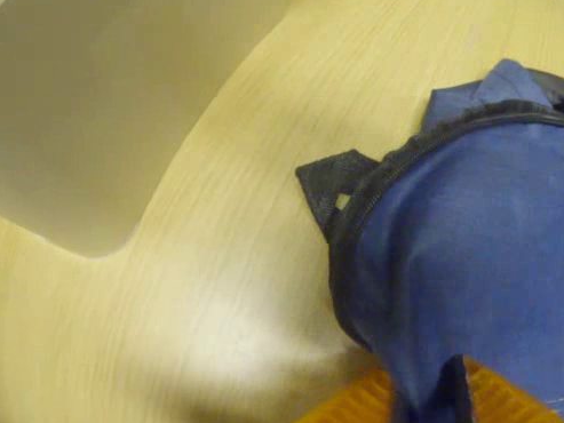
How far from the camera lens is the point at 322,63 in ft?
0.80

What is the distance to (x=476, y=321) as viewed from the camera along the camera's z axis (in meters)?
0.13

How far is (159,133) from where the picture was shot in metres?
0.18

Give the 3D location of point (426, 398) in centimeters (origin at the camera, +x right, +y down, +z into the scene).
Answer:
(4.8, 8.0, 11.7)

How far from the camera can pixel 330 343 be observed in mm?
176

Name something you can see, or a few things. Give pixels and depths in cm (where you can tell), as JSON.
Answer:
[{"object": "bookshelf", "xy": [106, 61]}, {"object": "blue schoolbag", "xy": [551, 266], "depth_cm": 14.1}]

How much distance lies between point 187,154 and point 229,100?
1.89 inches

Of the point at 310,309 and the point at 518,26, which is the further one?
the point at 518,26

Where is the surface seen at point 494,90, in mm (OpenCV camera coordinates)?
(126, -90, 198)

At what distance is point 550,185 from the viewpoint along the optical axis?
15.8cm

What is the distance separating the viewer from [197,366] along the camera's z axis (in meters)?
0.17

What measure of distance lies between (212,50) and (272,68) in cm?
6.2

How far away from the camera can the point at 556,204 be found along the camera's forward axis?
0.15m

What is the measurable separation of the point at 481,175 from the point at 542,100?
10.0cm

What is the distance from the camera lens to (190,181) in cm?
20.9

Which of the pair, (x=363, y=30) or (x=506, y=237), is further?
(x=363, y=30)

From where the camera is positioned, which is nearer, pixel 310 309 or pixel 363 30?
pixel 310 309
